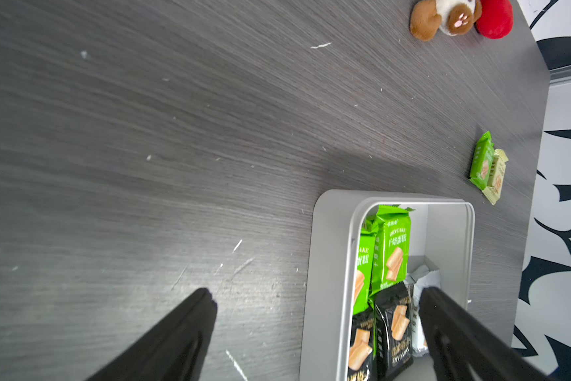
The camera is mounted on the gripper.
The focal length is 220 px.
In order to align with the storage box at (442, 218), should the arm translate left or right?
Right
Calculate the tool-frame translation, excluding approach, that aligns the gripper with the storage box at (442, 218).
17.0 centimeters right, 8.3 centimeters down
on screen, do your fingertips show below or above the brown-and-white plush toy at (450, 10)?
Below
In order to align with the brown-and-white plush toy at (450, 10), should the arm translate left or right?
Right
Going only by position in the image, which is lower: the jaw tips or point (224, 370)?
Point (224, 370)
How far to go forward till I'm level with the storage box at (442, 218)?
16.8 centimeters
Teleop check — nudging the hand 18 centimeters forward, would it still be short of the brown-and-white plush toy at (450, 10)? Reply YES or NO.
YES
